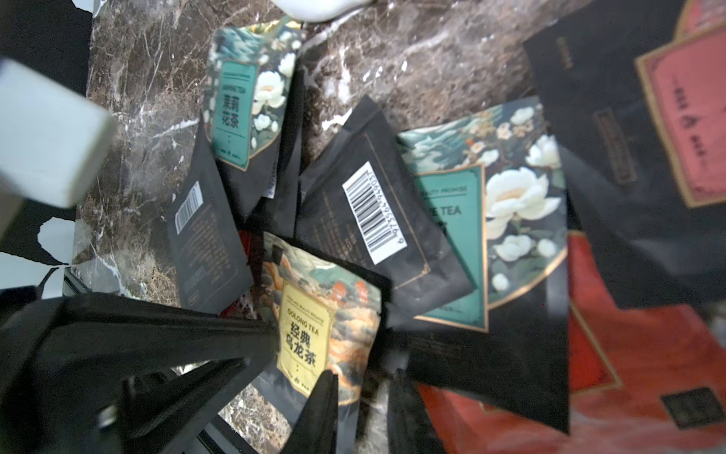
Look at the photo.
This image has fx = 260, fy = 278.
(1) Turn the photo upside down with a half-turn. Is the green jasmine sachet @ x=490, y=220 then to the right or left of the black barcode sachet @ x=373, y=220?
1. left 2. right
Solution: 1.
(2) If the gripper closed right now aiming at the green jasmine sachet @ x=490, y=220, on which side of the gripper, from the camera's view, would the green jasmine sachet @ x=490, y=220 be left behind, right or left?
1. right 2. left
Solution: 1.
